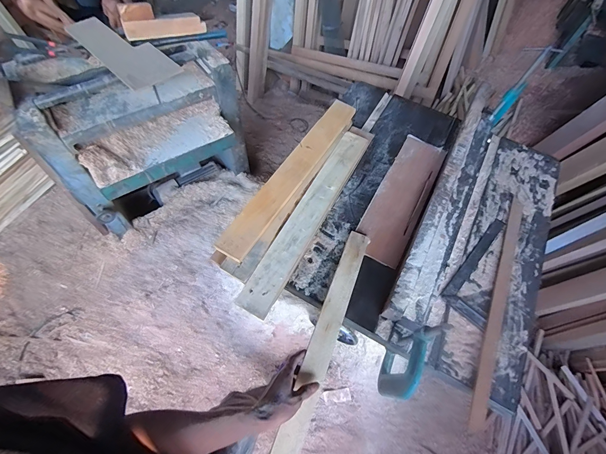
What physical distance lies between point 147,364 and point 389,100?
1.387 m

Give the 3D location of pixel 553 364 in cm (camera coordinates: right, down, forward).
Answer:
(112.4, 61.9, 136.4)

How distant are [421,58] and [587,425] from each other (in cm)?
173.2

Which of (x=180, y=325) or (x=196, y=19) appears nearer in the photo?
(x=196, y=19)

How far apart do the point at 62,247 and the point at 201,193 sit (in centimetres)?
84.1

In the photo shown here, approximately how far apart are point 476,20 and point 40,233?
10.069 feet

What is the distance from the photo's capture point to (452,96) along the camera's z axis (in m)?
1.960

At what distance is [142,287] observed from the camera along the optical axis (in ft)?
4.360

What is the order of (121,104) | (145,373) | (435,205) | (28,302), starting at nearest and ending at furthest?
(435,205)
(121,104)
(145,373)
(28,302)

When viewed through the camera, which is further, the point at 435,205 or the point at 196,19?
the point at 196,19

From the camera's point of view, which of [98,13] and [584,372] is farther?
[98,13]

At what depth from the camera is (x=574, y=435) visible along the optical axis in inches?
45.98

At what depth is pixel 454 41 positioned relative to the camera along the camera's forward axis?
5.510 feet

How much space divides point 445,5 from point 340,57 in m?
0.759

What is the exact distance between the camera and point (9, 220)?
5.809ft

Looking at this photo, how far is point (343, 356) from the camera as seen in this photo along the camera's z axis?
1.225m

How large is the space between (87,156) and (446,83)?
2.024m

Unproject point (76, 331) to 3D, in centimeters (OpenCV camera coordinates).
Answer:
(-98.5, 45.4, 132.1)

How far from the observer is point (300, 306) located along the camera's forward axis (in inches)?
48.37

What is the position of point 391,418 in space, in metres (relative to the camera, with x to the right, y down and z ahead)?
(0.350, 0.752, 1.194)

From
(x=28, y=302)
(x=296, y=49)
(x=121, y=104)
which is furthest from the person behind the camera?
(x=296, y=49)

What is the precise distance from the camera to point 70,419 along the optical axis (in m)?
0.268

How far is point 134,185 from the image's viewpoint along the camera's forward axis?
1064 mm
